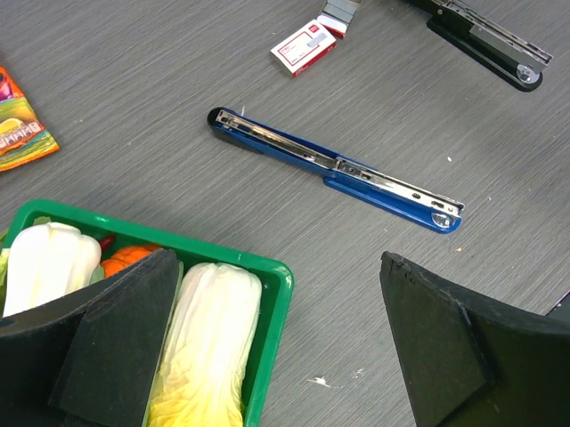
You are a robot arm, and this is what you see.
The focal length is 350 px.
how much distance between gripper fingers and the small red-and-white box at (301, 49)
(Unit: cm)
32.4 cm
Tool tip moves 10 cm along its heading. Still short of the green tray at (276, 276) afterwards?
no
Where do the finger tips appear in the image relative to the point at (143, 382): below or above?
above
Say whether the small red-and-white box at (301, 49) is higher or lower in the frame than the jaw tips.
higher
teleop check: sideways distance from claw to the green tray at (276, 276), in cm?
left: 0.4 cm
